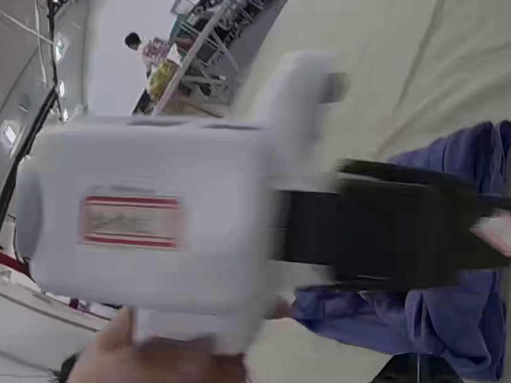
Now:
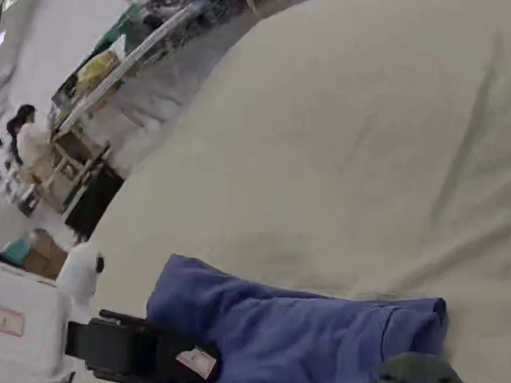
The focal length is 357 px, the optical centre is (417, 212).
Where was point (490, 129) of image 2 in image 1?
[444, 25]
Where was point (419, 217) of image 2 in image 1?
[392, 105]
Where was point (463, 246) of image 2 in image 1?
[418, 115]
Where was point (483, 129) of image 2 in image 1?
[439, 27]
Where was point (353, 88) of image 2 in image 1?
[356, 27]
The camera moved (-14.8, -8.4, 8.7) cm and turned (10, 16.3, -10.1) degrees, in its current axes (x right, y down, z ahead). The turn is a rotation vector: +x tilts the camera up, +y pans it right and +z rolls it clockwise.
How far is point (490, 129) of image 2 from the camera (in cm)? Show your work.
Same point in image 1: (444, 25)
Lens distortion: too large to triangulate
Depth ~ 41.5 cm
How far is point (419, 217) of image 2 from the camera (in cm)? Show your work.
Same point in image 1: (392, 105)
Lens distortion: small
Corrected for the turn = (392, 105) rotated by (-10, -16.3, 10.1) degrees = (303, 154)
Shift in x = 303 - 419 = -116 px
Pixels from centre = 303 - 417 = -114 px
Depth = (focal length * move right - pixels from centre * move ahead) / shift = (357 * (-14.8) - (-114) * 8.7) / (-116) = (-5283.6 - (-991.8)) / (-116) = -4291.8 / (-116) = 37.0 cm
